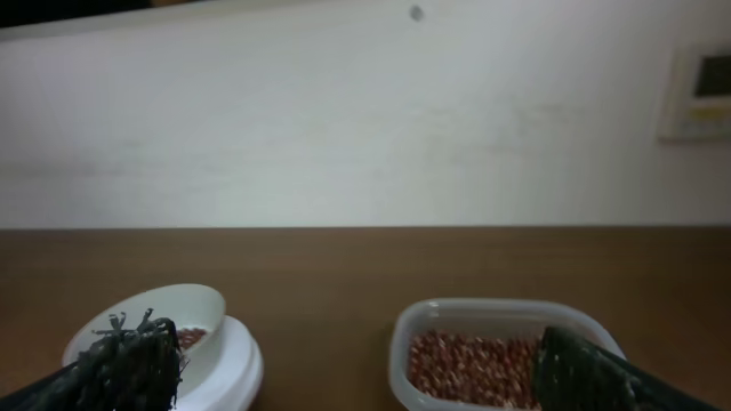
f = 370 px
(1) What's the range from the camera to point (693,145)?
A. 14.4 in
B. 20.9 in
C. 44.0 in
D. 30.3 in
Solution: B
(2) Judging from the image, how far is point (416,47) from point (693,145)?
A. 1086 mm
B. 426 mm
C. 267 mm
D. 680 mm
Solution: B
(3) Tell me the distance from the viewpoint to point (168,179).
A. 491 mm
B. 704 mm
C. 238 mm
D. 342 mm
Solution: B
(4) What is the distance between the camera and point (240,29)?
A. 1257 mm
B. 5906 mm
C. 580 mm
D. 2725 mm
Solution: C
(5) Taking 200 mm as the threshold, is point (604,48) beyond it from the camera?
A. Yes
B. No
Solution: A
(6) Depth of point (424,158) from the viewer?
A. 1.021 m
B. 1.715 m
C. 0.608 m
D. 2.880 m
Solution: C
